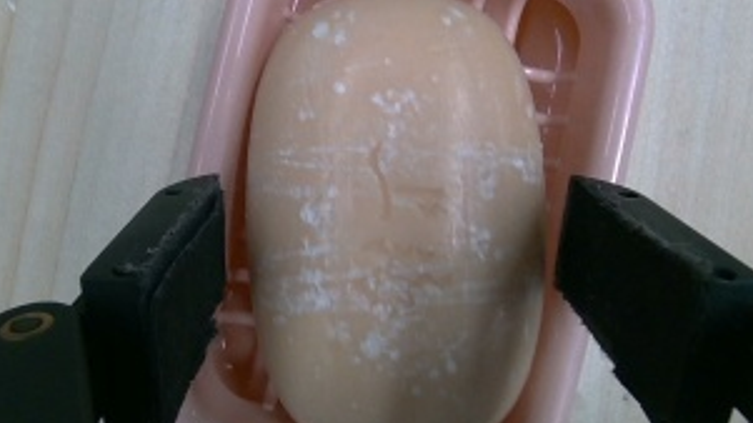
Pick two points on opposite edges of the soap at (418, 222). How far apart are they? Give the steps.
True size ~ 4.6 cm
Opposite edges: (246, 222), (541, 222)
Size in pixels = 541 - 246 = 295 px
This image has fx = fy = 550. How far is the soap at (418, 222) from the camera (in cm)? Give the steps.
Distance = focal length * true size / size in pixels = 550 * 4.6 / 295 = 8.6 cm
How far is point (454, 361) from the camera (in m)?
0.081
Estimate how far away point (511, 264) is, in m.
0.082
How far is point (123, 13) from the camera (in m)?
0.139
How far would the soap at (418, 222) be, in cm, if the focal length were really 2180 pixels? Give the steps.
Distance = focal length * true size / size in pixels = 2180 * 4.6 / 295 = 34.0 cm
